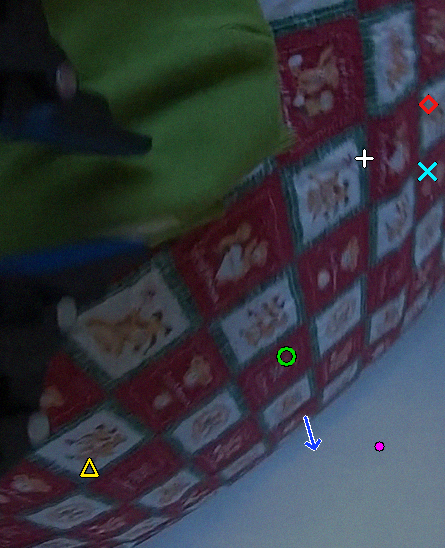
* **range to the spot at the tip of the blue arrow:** 120.3 cm
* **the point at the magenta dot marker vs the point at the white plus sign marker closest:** The point at the white plus sign marker
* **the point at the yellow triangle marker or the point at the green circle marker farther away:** The point at the green circle marker
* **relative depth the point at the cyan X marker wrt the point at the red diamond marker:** 6.6 cm
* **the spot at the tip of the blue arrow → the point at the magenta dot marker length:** 22.2 cm
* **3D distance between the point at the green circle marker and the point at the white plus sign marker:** 22.0 cm
